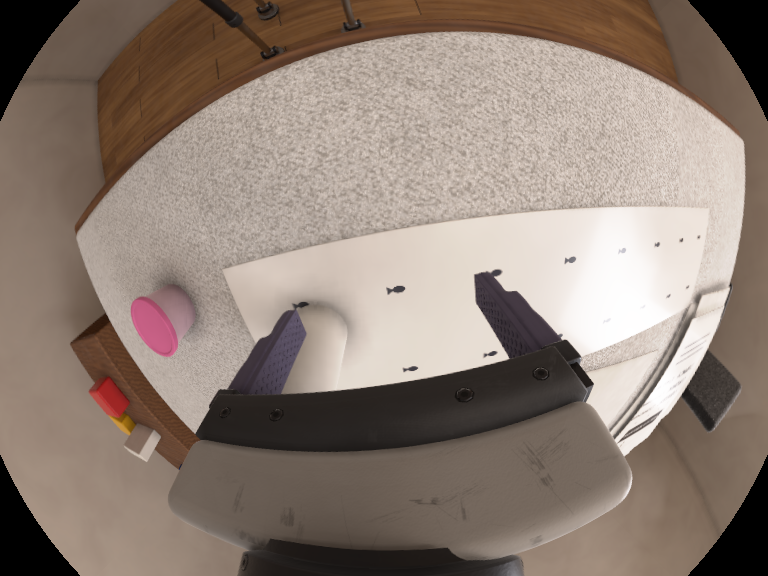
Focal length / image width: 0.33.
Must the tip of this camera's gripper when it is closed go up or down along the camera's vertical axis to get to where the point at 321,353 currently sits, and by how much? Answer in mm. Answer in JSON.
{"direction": "down", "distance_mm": 49}

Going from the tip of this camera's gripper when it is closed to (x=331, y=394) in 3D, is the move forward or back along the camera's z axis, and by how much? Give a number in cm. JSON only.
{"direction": "back", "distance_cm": 8.8}

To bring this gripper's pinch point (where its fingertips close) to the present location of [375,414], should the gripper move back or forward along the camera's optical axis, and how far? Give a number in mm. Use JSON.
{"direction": "back", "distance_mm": 97}

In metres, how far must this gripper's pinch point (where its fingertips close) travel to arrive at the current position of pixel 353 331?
0.17

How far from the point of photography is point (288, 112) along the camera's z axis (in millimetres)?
199

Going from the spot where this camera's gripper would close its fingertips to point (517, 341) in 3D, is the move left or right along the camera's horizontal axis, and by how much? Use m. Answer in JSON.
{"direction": "right", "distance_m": 0.053}

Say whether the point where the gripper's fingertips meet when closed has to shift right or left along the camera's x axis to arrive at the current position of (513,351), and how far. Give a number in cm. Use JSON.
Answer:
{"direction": "right", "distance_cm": 5.3}

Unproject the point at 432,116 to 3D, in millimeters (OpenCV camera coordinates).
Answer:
(47, -167, 203)

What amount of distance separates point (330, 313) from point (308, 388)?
111 mm

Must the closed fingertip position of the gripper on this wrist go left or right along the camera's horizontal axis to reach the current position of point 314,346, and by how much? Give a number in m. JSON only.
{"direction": "left", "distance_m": 0.065}

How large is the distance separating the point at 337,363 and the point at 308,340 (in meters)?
0.04

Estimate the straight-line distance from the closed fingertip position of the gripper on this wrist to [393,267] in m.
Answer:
0.12

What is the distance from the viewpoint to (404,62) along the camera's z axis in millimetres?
177

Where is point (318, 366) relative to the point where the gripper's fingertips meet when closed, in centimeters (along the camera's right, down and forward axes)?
(-5.8, 5.7, 5.4)

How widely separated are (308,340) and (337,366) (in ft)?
0.13

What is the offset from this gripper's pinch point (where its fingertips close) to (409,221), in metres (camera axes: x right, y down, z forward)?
(0.025, -0.079, 0.099)

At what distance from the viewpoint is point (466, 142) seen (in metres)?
0.21

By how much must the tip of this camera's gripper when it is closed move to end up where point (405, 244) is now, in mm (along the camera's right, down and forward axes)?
(22, -56, 106)

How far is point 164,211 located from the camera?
23.6cm

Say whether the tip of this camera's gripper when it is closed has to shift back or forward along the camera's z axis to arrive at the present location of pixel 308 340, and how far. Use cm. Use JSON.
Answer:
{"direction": "forward", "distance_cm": 7.5}
